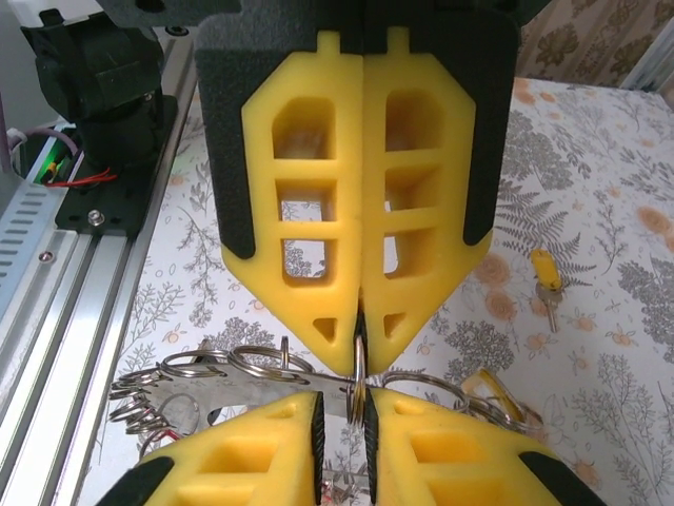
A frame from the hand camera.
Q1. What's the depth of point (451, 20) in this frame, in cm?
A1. about 6.8 centimetres

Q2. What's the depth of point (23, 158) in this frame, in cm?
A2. about 40.5 centimetres

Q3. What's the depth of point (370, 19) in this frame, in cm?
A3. about 6.5 centimetres

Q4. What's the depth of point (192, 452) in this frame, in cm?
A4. about 6.5 centimetres

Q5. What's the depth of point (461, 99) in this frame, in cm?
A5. about 7.2 centimetres

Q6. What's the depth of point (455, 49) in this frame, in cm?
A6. about 6.9 centimetres

